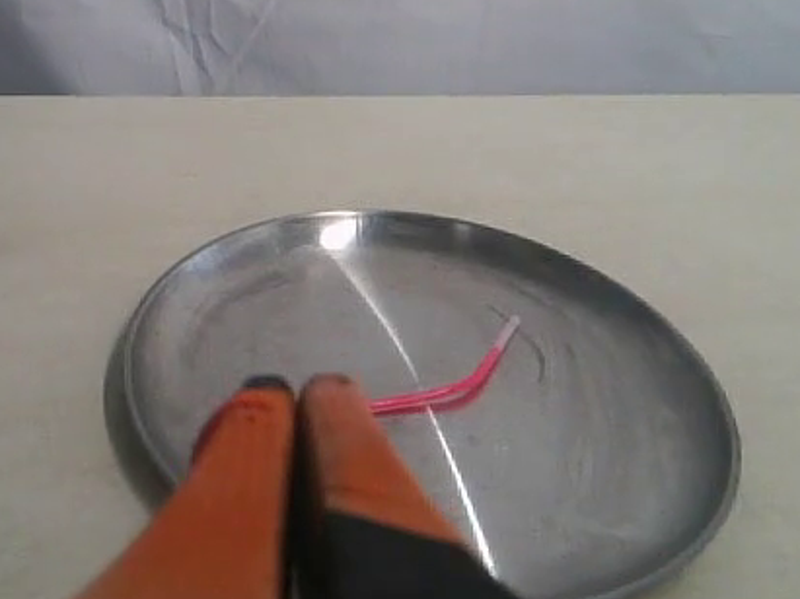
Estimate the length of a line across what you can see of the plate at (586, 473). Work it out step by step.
True size ≈ 26.0 cm
Edge pixels: (147, 293), (732, 493)
Size in the image = sqrt((732 - 147)^2 + (493 - 293)^2) = 618 px
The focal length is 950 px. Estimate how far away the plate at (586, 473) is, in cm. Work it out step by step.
Distance from the camera = focal length * true size / size in the image = 950 * 26.0 / 618 = 40.0 cm
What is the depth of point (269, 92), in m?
0.862
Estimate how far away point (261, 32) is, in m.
0.836
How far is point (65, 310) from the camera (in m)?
0.461
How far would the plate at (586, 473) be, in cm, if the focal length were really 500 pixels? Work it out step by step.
Distance from the camera = focal length * true size / size in the image = 500 * 26.0 / 618 = 21.0 cm
